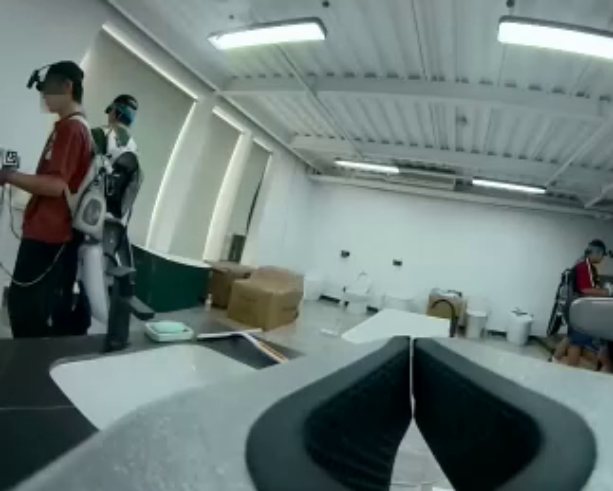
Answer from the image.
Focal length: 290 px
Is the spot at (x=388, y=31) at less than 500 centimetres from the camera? Yes
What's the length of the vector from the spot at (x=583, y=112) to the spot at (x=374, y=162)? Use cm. 350.5 centimetres
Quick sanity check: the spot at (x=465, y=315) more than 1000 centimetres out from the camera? No
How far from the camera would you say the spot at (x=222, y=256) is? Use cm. 522.2 centimetres
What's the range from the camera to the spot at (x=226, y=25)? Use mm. 2500 millimetres
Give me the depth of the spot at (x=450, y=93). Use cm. 226.1 centimetres
